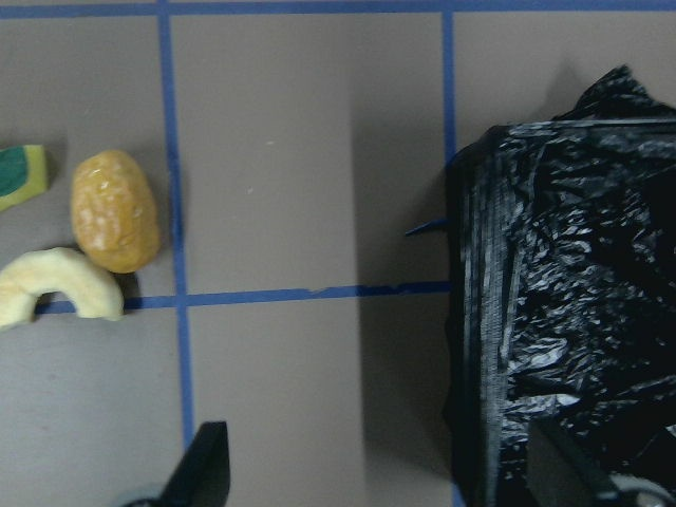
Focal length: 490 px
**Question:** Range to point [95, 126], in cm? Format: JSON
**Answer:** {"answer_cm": 39.9}

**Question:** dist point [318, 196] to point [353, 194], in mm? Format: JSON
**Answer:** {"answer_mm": 30}

